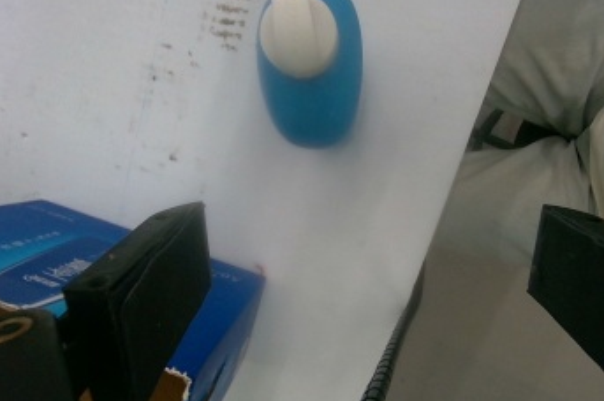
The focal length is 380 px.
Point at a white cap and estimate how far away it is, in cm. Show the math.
Position in the image: (298, 32)
Edges: (265, 14), (334, 52)
Apparent size = √((334 - 265)² + (52 - 14)²) = 79 px
Real size ≈ 3.2 cm
Distance from the camera = focal length × real size / apparent size = 380 × 3.2 / 79 = 15.4 cm
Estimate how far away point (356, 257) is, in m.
0.366
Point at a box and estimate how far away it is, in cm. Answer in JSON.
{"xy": [30, 241], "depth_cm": 29.9}
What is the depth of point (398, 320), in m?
0.367
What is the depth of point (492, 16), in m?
0.326
